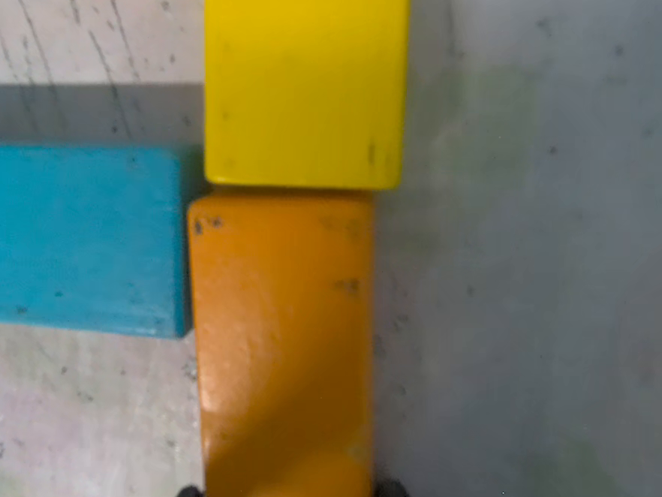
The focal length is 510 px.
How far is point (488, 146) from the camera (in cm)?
8.4
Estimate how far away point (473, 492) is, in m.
0.09
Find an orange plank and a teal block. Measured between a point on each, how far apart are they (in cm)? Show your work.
Orange plank: pixel (282, 250), depth ≈ 7.8 cm
Teal block: pixel (22, 234), depth ≈ 8.8 cm
Difference in the image plane ≈ 4.5 cm
Depth difference = 8.8 − 7.8 = 1.0 cm
Total distance = √(difference in the image plane² + depth difference²) = √(4.5² + 1.0²) = 4.6 cm
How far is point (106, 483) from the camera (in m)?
0.11
